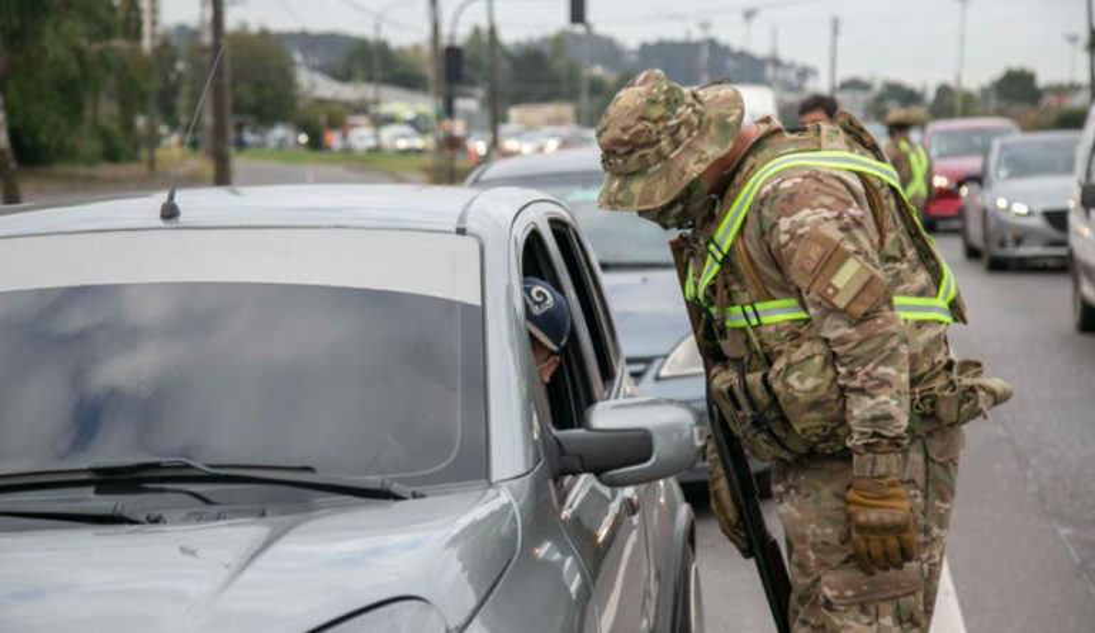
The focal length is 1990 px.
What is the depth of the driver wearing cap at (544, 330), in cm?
461.3
